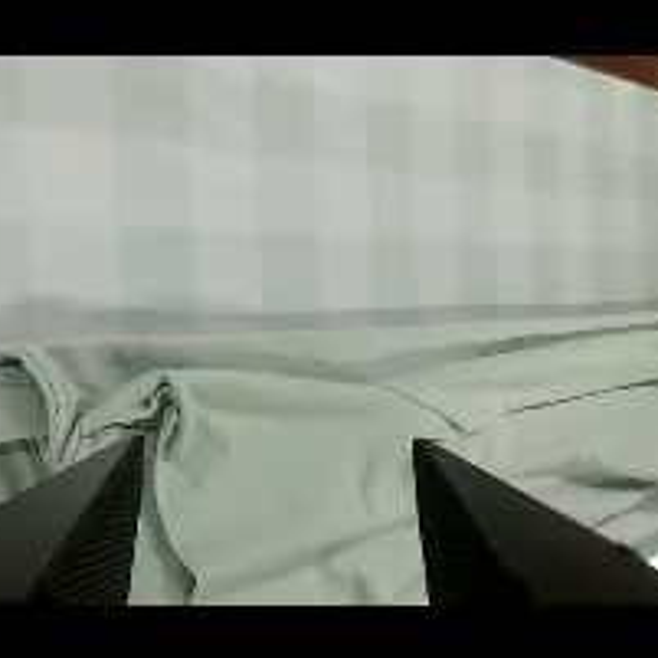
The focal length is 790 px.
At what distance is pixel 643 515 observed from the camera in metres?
0.631

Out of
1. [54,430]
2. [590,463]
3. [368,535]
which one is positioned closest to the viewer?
[54,430]

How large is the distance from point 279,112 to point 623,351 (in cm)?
35.9

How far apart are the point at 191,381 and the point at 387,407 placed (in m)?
0.129

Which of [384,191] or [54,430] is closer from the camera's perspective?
[54,430]

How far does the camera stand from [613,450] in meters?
0.606

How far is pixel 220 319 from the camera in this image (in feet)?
1.218

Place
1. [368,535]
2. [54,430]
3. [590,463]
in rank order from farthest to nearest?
[590,463]
[368,535]
[54,430]

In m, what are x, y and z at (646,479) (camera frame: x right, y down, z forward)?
(0.252, 0.120, 0.636)

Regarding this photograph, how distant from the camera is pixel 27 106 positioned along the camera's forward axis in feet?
1.022

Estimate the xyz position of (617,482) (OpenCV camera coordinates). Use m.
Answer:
(0.220, 0.118, 0.610)

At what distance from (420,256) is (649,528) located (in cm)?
33.2

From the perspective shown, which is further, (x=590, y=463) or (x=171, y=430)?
(x=590, y=463)

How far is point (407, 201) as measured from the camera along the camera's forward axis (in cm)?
45.9

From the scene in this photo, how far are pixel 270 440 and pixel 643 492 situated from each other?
1.240ft

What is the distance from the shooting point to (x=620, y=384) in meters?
0.614

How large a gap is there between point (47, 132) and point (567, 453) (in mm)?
412

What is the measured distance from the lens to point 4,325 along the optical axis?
30.3 centimetres

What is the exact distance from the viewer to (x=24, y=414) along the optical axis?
1.008 ft

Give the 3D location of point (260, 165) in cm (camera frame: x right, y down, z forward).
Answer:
(-3.4, -8.1, 38.9)

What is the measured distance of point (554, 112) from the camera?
561 millimetres

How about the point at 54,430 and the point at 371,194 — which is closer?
the point at 54,430

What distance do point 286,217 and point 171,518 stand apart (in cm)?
15.8
